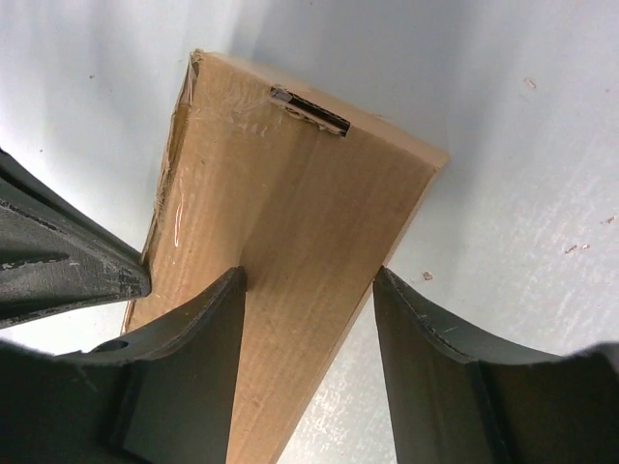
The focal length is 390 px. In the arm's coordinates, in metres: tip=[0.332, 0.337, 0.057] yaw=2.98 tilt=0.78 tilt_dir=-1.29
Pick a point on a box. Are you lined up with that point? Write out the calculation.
Box: pixel (290, 203)
Where the gripper would land if it went straight down: (304, 270)
Offset right in the picture ≈ 0.000 m
Offset up in the picture ≈ 0.027 m
Picture right, in the arm's axes = (cos(yaw), sin(yaw)) = (cos(2.98), sin(2.98)) = (-0.987, 0.161)
Picture up, in the arm's axes = (-sin(yaw), cos(yaw)) = (-0.161, -0.987)
Move = offset right * picture right + offset up * picture up = 0.000 * (-0.987, 0.161) + 0.027 * (-0.161, -0.987) = (-0.004, -0.027) m
Goal = tip + move = (0.332, 0.337) + (-0.004, -0.027) = (0.328, 0.310) m
Length of the move = sqrt((-0.004)^2 + (-0.027)^2) = 0.027 m
Lined up (within 0.02 m)? 0.027 >= 0.02, so no
